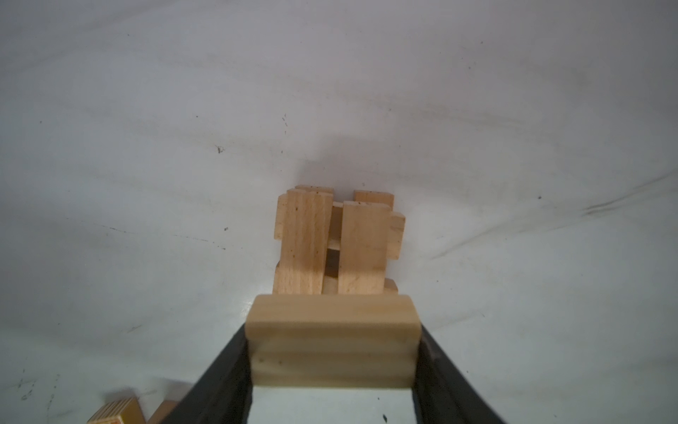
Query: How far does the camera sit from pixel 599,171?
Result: 15.5 centimetres
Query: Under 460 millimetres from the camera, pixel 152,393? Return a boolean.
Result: True
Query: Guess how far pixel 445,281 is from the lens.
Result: 16.9 centimetres
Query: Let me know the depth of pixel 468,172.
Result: 15.9 centimetres
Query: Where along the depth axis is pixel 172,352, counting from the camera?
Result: 18.5 centimetres
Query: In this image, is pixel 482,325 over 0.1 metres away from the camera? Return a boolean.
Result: True
